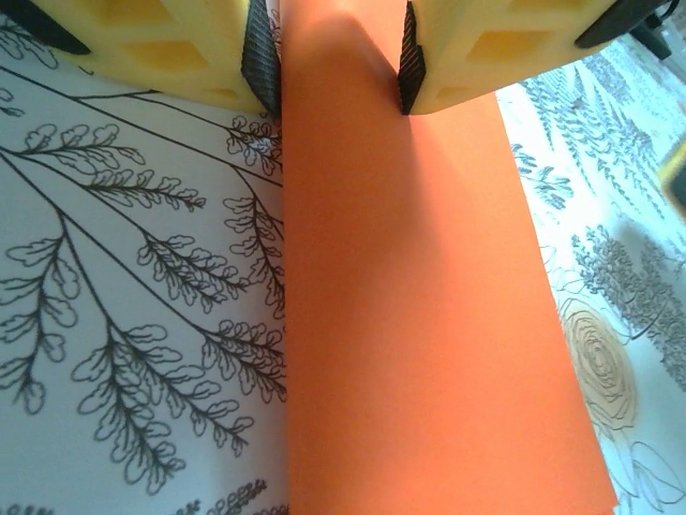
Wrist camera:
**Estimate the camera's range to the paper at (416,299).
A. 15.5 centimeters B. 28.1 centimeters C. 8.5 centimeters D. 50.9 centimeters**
C. 8.5 centimeters

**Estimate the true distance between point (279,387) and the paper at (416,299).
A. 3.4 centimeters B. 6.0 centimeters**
A. 3.4 centimeters

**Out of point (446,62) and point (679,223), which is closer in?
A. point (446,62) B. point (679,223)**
A. point (446,62)

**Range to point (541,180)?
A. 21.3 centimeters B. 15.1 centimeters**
B. 15.1 centimeters

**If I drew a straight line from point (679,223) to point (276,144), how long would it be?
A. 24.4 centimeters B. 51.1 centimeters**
A. 24.4 centimeters

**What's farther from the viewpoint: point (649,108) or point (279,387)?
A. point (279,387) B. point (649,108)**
B. point (649,108)

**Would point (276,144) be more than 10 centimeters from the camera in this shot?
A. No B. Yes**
A. No

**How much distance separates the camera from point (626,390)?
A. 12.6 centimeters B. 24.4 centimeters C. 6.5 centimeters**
A. 12.6 centimeters

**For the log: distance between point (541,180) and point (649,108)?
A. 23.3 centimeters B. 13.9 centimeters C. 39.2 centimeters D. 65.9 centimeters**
A. 23.3 centimeters

